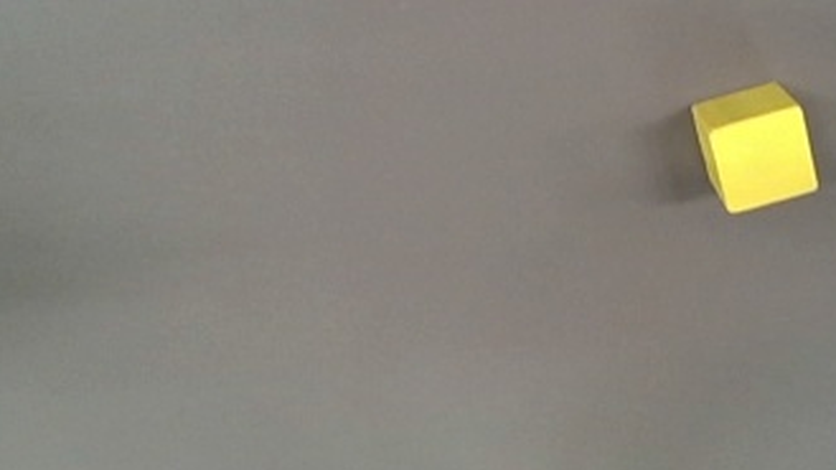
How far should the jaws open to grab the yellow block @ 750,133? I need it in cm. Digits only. 5.4
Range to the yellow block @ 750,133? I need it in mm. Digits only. 503
